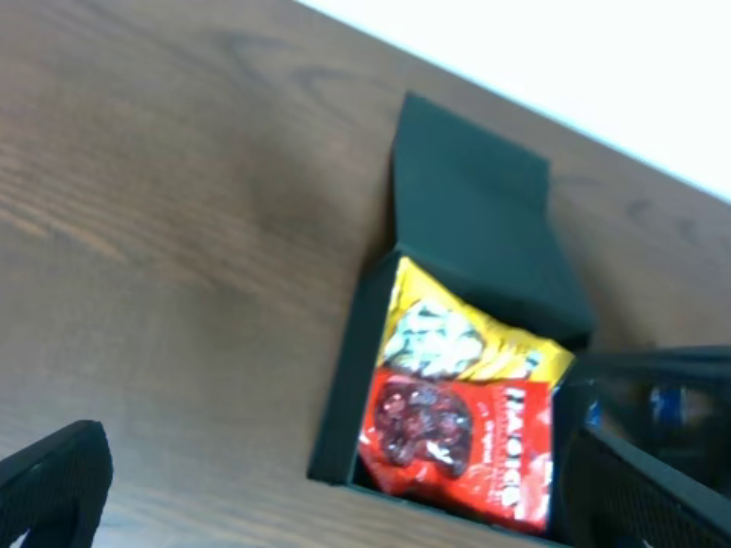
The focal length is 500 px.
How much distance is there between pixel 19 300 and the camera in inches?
13.61

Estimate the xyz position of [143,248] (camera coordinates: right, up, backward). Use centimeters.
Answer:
(-18.2, 2.1, -39.3)

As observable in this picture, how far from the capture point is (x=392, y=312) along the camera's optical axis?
396mm

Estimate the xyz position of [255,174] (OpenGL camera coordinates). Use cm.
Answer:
(-10.3, 9.3, -45.5)

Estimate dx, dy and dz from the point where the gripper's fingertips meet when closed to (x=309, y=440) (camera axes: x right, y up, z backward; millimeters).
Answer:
(-38, -102, -305)

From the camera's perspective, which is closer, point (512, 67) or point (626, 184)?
point (512, 67)

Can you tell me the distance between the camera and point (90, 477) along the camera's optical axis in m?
0.086

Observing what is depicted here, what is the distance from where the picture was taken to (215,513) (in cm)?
35.5

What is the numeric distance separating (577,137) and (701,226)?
216 mm

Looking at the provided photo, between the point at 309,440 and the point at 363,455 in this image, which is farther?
the point at 309,440

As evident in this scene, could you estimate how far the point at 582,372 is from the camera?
0.261m

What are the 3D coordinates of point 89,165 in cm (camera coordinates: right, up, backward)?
(-23.1, 9.1, -39.7)

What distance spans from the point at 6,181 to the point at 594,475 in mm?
439

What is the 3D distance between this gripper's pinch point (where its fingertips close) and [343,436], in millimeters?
268

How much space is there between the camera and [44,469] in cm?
7.2

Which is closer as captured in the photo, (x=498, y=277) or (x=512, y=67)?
(x=498, y=277)

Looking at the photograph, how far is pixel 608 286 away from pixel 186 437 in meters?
0.484

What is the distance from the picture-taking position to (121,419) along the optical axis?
34.9cm

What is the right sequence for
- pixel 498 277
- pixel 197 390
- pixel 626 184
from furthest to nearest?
1. pixel 626 184
2. pixel 498 277
3. pixel 197 390

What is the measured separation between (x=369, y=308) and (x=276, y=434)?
0.126 meters

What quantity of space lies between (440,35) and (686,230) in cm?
41.6

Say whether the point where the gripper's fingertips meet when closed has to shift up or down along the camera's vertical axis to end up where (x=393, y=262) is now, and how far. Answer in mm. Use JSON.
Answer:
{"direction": "up", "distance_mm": 43}

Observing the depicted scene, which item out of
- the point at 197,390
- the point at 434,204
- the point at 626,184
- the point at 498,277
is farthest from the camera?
the point at 626,184

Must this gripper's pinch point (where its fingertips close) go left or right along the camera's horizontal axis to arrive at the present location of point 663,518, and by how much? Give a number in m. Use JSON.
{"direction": "right", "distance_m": 0.048}

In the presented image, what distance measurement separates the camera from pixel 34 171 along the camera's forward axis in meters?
0.378

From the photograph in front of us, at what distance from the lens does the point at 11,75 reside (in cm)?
39.4

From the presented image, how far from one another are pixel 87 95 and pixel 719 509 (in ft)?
1.609
